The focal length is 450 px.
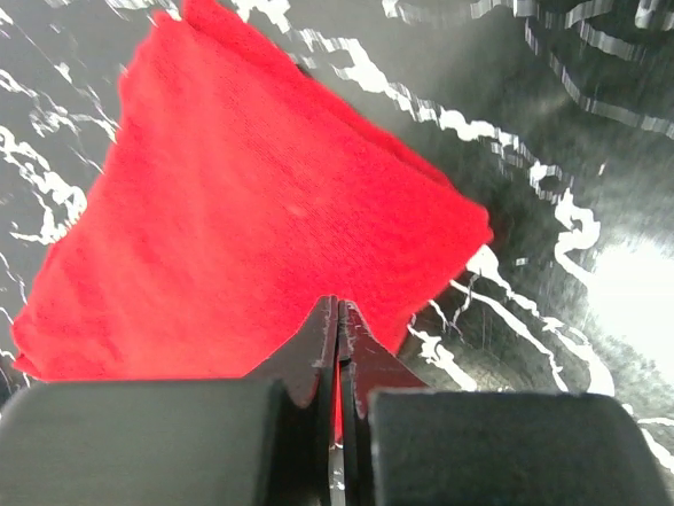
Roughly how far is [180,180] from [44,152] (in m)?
0.177

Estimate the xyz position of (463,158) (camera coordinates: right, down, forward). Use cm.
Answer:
(5.8, -4.3, 20.5)

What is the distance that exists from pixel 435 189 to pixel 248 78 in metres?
0.111

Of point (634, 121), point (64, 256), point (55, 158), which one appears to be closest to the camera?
point (634, 121)

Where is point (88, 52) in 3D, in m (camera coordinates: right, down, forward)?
(-0.178, -0.144, 0.322)

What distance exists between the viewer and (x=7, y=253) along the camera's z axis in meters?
0.364

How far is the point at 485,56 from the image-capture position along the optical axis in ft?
0.660

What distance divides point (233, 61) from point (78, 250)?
0.150m

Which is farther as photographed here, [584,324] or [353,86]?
[353,86]

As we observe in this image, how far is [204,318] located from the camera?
22.5 centimetres

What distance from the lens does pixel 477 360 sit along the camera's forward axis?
201 mm

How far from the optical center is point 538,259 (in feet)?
0.626

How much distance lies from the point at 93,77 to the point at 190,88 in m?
0.123

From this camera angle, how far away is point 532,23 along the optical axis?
193 millimetres

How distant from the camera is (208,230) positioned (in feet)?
0.732

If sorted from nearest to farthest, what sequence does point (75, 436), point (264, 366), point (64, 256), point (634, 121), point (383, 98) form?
point (75, 436), point (264, 366), point (634, 121), point (383, 98), point (64, 256)

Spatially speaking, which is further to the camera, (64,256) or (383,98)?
(64,256)

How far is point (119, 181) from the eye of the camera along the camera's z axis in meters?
0.260

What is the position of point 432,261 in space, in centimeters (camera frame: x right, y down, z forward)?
(3.9, 0.3, 18.0)

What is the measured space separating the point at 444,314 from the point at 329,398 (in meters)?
0.139

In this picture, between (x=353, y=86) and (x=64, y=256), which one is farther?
(x=64, y=256)

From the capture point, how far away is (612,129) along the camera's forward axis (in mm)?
179

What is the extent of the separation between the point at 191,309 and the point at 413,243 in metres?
0.120
